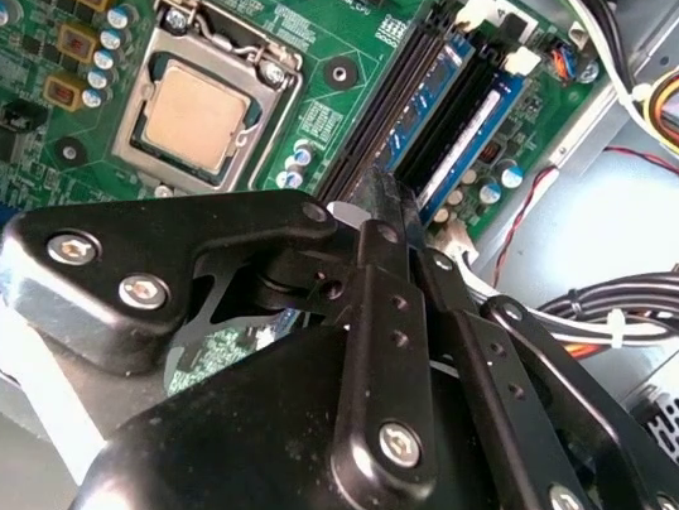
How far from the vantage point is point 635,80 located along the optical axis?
0.159 m

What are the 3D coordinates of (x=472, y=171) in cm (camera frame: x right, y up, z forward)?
(4.7, 3.0, 17.6)

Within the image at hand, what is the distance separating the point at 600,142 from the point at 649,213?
51 millimetres

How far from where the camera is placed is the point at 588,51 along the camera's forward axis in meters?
0.158

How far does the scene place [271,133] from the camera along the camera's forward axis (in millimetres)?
178

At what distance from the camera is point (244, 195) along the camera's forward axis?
0.111m

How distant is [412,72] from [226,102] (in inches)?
2.52

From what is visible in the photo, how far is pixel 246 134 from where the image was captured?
0.177 metres

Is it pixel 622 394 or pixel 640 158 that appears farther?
pixel 622 394

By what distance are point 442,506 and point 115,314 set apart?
52mm

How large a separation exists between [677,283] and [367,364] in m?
0.121

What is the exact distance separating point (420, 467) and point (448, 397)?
0.026 meters

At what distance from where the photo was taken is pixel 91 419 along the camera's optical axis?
2.68 inches

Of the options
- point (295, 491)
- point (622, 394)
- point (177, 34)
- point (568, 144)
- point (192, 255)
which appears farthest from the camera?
point (622, 394)

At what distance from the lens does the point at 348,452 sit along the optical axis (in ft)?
0.213

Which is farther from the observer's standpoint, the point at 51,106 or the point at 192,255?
the point at 51,106

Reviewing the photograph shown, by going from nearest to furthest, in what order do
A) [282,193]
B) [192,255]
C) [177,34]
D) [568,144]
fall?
[192,255] < [282,193] < [177,34] < [568,144]

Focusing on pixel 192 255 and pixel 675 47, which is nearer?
pixel 192 255

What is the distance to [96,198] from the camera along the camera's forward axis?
195 mm

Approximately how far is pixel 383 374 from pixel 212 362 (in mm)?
169

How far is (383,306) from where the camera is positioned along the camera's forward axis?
0.308 ft

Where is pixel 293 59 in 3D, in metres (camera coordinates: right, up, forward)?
(-0.015, 0.065, 0.164)

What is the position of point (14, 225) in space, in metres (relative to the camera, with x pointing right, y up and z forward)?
(-0.049, 0.005, 0.076)
